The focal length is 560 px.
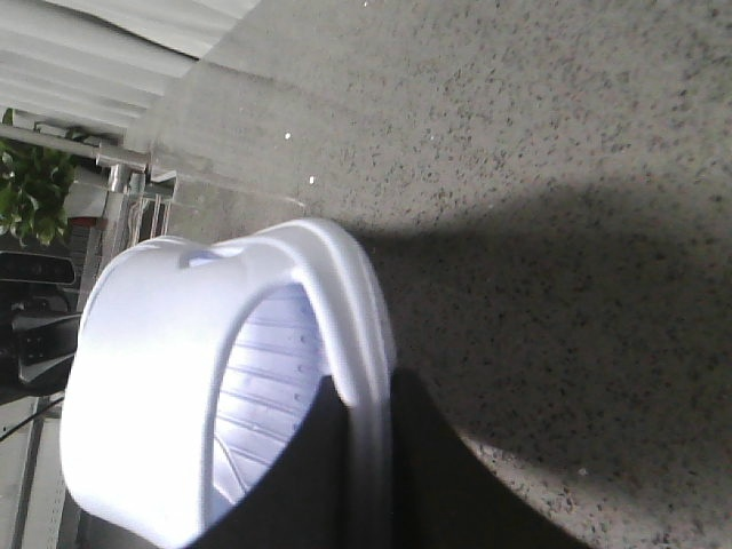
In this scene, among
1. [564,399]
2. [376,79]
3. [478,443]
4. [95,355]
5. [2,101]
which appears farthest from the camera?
[2,101]

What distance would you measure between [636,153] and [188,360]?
0.17 metres

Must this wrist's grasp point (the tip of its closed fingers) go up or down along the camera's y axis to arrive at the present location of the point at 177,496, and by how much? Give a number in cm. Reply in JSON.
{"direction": "down", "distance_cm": 2.0}

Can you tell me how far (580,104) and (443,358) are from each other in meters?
0.13

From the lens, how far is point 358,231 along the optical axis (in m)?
0.36

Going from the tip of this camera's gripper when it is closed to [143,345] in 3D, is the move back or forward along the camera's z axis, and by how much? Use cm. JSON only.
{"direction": "forward", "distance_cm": 3.0}

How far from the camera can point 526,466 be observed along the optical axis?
8.52 inches

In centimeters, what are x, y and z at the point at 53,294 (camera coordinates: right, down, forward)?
(-27.1, 2.7, 48.2)

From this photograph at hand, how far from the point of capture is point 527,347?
226 millimetres

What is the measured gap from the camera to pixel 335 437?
0.09 m

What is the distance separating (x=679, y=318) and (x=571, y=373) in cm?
4.4

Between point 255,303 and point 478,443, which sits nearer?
point 255,303

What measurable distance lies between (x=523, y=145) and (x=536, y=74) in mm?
32

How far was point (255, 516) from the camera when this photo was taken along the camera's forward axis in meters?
0.07

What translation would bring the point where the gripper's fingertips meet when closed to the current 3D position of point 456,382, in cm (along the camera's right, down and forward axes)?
(3.9, 2.3, 14.0)

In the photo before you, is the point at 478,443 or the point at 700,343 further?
the point at 478,443

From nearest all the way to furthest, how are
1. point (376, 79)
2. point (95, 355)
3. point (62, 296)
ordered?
point (95, 355) → point (376, 79) → point (62, 296)

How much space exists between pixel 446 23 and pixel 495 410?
21.4 centimetres

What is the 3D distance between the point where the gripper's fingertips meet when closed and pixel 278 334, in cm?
6.0

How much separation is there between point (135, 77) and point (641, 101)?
3.392 feet

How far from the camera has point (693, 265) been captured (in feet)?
0.58

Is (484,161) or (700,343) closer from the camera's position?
(700,343)

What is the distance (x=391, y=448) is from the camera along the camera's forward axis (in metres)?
0.09

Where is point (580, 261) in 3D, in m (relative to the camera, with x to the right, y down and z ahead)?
(0.079, 0.000, 0.212)

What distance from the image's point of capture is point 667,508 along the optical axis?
0.17m

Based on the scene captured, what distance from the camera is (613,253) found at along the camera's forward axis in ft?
0.66

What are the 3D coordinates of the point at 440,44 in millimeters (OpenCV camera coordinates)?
(40, -124, 319)
